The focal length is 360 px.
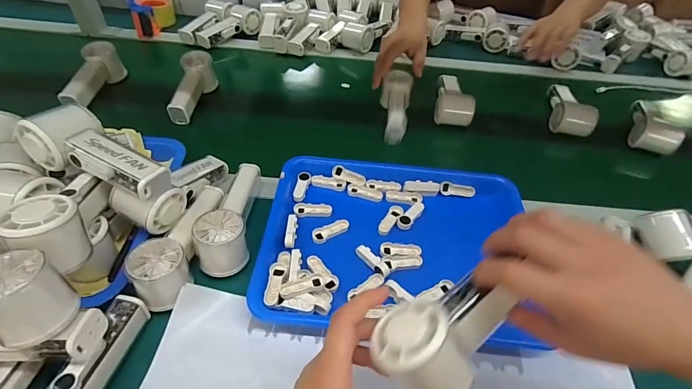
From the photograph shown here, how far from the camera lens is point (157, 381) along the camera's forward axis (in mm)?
341

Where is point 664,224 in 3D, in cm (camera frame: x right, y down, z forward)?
(39.6, 3.7, 44.7)

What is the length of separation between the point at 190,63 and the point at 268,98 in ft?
1.511

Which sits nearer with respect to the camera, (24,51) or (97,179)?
(97,179)

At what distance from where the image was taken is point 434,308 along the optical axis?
0.254 metres

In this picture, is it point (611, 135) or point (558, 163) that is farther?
point (558, 163)

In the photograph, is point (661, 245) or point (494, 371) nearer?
point (494, 371)

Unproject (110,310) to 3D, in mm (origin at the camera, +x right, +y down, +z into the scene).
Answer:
(-228, 112, 347)

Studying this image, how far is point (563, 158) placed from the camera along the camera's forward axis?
776mm

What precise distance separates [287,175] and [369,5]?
0.656 metres

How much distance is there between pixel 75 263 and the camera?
0.332m

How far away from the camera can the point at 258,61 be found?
1.015 metres

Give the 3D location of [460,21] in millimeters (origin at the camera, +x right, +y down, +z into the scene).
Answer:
(293, -442, 919)

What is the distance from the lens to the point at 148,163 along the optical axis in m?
0.373

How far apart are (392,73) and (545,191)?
1.576 feet

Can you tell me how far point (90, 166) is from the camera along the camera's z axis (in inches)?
14.30

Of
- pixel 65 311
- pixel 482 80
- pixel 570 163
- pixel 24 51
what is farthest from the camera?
pixel 24 51

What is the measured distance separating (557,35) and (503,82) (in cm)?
15.0

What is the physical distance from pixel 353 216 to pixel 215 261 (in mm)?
180

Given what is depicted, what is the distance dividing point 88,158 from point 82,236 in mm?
79

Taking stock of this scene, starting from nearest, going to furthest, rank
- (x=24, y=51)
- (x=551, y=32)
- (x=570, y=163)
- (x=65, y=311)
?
(x=65, y=311) < (x=551, y=32) < (x=570, y=163) < (x=24, y=51)

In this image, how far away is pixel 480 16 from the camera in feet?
2.892

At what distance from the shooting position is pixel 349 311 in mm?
245
